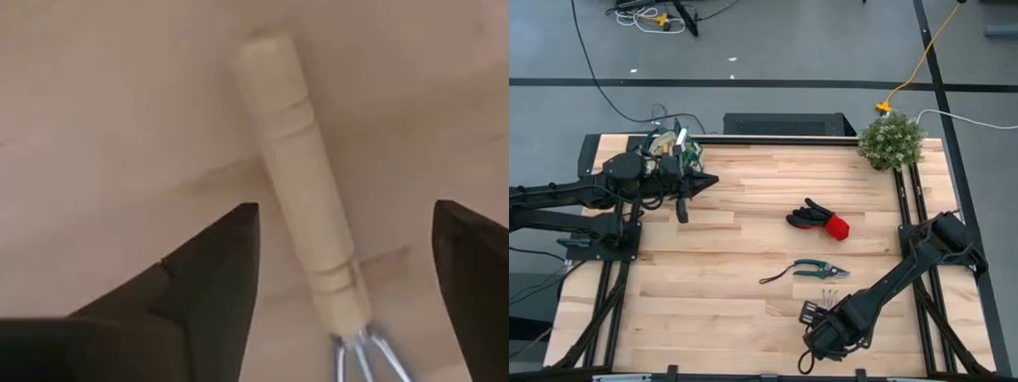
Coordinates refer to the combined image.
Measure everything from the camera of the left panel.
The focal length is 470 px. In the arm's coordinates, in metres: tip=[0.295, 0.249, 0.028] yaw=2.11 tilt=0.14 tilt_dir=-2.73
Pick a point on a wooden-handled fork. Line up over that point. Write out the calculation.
Wooden-handled fork: pixel (301, 191)
Going straight down, the gripper lands at: (340, 186)
Error right in the image ~ -0.012 m
Error up in the image ~ 0.000 m
Image right, in the arm's axes = (cos(yaw), sin(yaw)) = (cos(2.11), sin(2.11)) = (-0.513, 0.858)
Image up, in the arm's axes = (-sin(yaw), cos(yaw)) = (-0.858, -0.513)
Move = error right * image right + error up * image up = -0.012 * (-0.513, 0.858) + 0.000 * (-0.858, -0.513) = (0.006, -0.010) m
New position = tip + move = (0.295, 0.249) + (0.006, -0.010) = (0.301, 0.239) m
Length of the move = sqrt(0.006**2 + (-0.010)**2) = 0.012 m
Lined up before the move (within 0.02 m)? 0.012 < 0.02, so yes
